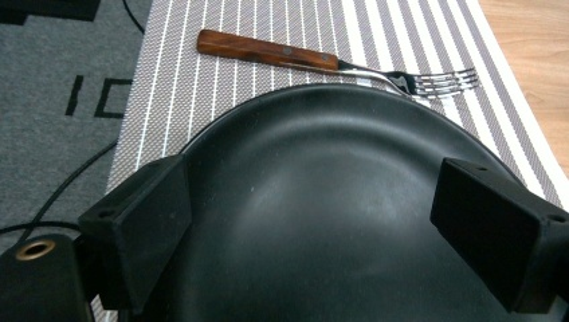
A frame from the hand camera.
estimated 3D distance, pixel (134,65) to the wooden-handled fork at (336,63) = 93.2 cm
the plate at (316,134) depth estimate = 17.6 cm
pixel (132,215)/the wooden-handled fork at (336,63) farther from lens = the wooden-handled fork at (336,63)
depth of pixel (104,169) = 77.6 cm
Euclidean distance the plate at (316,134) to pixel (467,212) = 10.3 cm
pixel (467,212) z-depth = 8.3 cm
